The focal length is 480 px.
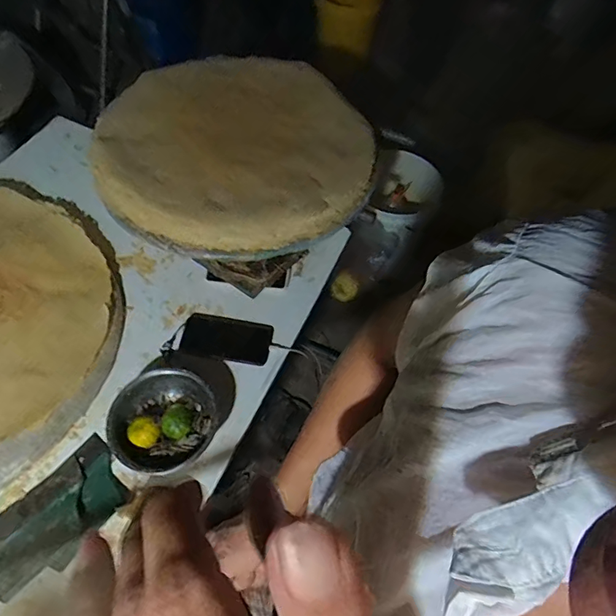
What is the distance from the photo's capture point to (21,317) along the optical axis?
0.856m

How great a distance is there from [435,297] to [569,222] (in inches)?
3.23

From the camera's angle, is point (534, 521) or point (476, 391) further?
point (476, 391)

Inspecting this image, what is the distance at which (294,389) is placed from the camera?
1.564 m

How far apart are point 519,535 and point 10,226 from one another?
106.8cm

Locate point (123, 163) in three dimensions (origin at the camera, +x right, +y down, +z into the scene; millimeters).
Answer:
(-395, -308, 1026)

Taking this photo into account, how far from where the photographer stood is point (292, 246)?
0.992 meters

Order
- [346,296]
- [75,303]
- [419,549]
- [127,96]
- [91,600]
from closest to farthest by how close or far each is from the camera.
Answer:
[91,600]
[419,549]
[75,303]
[127,96]
[346,296]

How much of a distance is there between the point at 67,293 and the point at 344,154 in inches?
26.78

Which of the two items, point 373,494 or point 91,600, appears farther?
point 373,494

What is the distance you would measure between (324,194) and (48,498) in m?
0.731

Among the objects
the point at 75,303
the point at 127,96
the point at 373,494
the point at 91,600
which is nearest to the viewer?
the point at 91,600

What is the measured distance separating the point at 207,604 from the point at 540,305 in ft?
0.567

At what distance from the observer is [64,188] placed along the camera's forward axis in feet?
3.544

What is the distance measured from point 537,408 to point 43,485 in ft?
2.501

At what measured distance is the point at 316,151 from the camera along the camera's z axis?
1.126m

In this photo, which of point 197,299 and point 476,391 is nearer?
point 476,391

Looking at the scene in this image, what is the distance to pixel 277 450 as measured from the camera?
1439 millimetres

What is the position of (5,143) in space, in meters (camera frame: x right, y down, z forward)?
(-1.059, -0.576, 1.682)

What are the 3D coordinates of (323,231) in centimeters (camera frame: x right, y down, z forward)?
(3.3, -16.2, 101.3)

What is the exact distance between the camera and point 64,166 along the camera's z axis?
1.107m

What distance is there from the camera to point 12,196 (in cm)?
100.6

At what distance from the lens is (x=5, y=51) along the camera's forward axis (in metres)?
1.815
